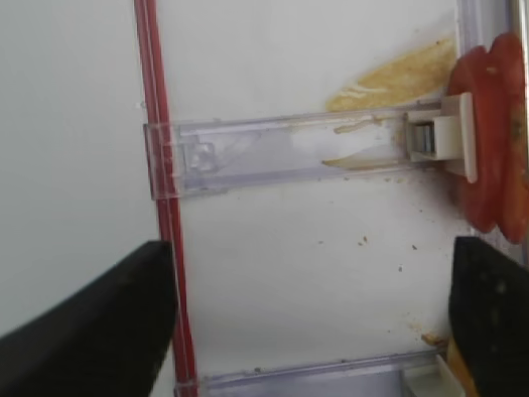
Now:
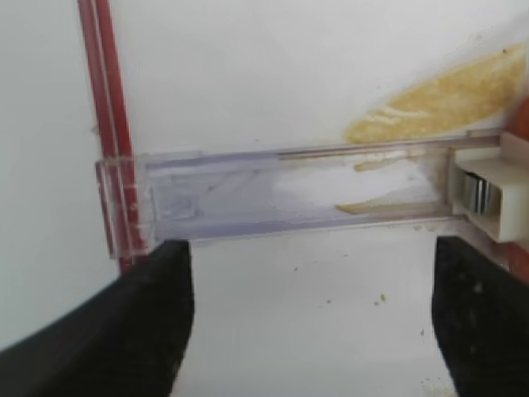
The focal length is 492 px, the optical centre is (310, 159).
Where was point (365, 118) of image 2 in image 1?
[340, 92]
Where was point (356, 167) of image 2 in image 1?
[335, 130]
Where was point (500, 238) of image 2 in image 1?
[437, 156]
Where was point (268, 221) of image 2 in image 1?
[270, 173]
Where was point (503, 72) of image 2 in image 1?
[438, 57]
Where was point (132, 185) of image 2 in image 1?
[169, 143]
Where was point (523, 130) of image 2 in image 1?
[453, 89]
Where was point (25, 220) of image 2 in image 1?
[88, 172]
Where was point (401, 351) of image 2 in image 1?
[381, 286]
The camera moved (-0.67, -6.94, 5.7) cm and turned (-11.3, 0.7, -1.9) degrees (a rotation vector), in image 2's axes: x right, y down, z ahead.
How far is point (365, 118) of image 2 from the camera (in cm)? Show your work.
Same point in image 1: (340, 92)
Lens distortion: small
Corrected for the turn = (340, 92) rotated by (11.3, -0.7, 1.9) degrees = (339, -10)
Shift in y = -10 − 118 = -128 px
Pixels from centre = -10 − 159 = -169 px
Depth = (focal length × move down − pixels from centre × move ahead) / shift = (492 × (-6.94) − (-169) × 5.7) / (-128) = (-3414.48 − (-963.3)) / (-128) = -2451.18 / (-128) = 19.1 cm
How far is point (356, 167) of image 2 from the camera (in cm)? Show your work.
Same point in image 1: (335, 130)
Lens distortion: small
Corrected for the turn = (335, 130) rotated by (11.3, -0.7, 1.9) degrees = (332, 31)
Shift in y = 31 − 167 = -136 px
Pixels from centre = 31 − 159 = -128 px
Depth = (focal length × move down − pixels from centre × move ahead) / shift = (492 × (-6.94) − (-128) × 5.7) / (-136) = (-3414.48 − (-729.6)) / (-136) = -2684.88 / (-136) = 19.7 cm
